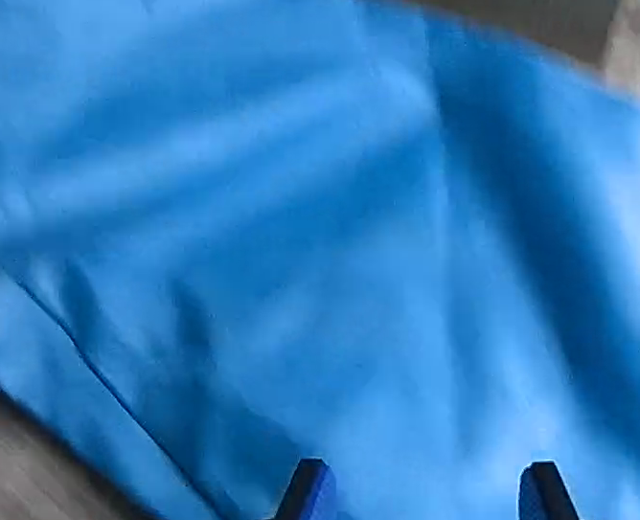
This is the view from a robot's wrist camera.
farther from lens, point x=474, y=467 or point x=233, y=338: point x=233, y=338
point x=317, y=290 depth estimate: 0.202 meters
point x=402, y=373 compared to point x=446, y=151, nearer: point x=402, y=373
